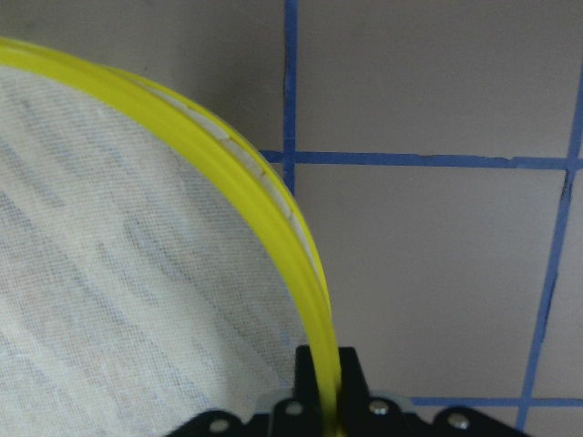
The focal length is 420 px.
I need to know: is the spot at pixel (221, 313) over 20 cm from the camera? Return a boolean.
False
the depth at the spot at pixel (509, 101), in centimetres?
The camera is 34.1 cm from the spot at pixel (509, 101).
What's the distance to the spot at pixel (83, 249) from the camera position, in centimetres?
Roughly 15.9 cm from the viewpoint.
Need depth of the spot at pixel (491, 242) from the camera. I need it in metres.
Its depth is about 0.373 m.
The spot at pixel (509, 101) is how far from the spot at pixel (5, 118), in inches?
The distance is about 13.5 in.
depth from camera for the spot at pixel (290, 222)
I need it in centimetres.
The camera is 12.0 cm from the spot at pixel (290, 222).
